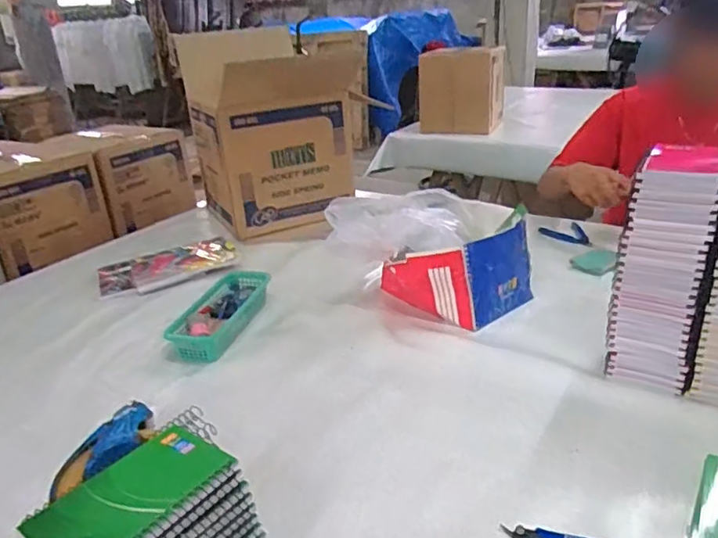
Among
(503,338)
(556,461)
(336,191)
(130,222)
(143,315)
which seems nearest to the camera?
(556,461)

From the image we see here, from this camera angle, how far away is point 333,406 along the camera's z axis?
71.8 centimetres

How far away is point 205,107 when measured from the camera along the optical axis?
3.912 ft

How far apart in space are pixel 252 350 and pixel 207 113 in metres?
0.580

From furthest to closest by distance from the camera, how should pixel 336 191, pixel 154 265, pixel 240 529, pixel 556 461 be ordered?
pixel 336 191
pixel 154 265
pixel 556 461
pixel 240 529

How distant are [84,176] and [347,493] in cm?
98.6

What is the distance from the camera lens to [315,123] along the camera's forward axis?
118.8 centimetres

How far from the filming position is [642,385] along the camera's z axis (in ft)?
2.392

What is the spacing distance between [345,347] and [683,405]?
430mm

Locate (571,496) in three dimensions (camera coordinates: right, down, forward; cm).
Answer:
(21.2, 22.8, 58.2)

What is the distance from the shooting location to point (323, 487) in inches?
23.82

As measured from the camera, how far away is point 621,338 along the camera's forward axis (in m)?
0.723

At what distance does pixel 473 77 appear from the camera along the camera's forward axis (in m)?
1.931

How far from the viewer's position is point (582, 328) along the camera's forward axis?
84.1 centimetres

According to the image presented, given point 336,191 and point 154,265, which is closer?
point 154,265

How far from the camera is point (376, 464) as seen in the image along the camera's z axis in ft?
2.071

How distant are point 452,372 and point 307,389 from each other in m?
0.194

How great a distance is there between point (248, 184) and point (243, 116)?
13.4 centimetres

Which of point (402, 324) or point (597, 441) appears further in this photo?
point (402, 324)

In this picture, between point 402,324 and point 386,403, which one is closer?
point 386,403

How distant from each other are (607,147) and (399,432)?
0.853m

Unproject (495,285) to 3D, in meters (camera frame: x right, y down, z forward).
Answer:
(0.203, 0.024, 0.870)

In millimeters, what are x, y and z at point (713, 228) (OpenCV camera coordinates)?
(380, -43, 624)
